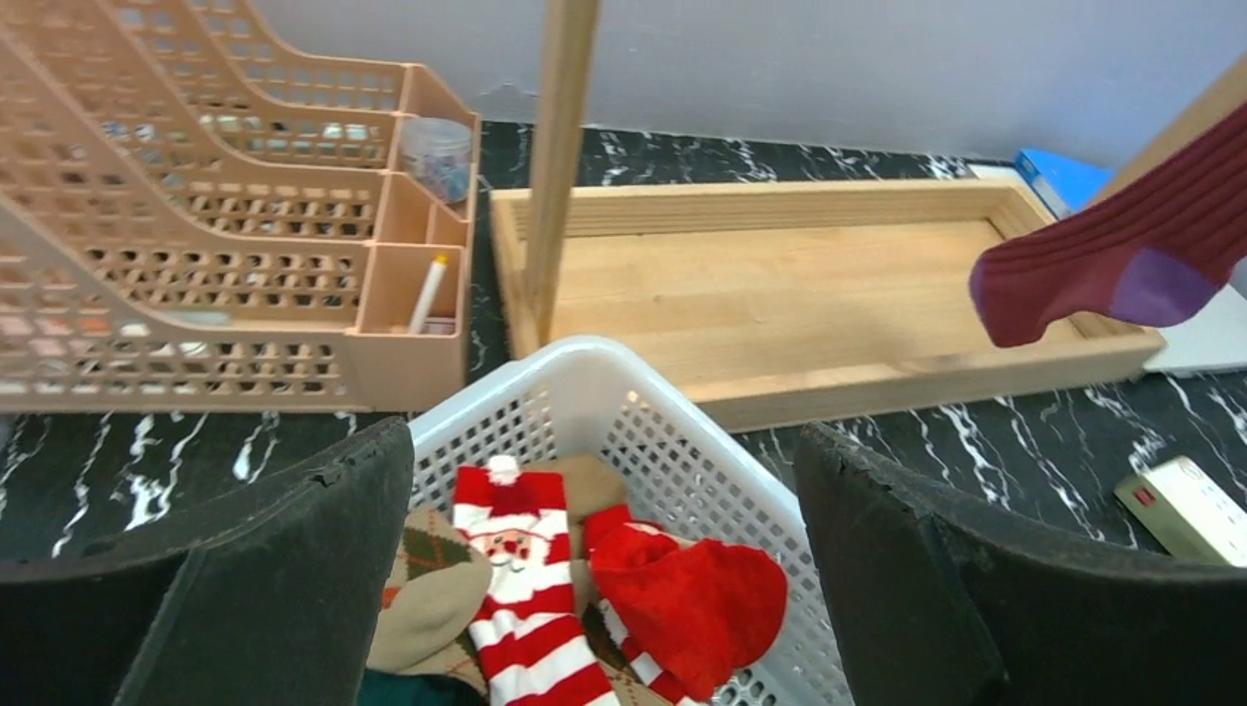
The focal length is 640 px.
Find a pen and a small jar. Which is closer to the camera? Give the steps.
Pen: at (428, 289), depth ≈ 44.9 cm
Small jar: at (437, 155), depth ≈ 51.7 cm
Depths: 44.9 < 51.7
Answer: pen
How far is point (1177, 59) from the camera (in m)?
0.73
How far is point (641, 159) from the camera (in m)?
0.70
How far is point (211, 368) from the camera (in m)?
0.41
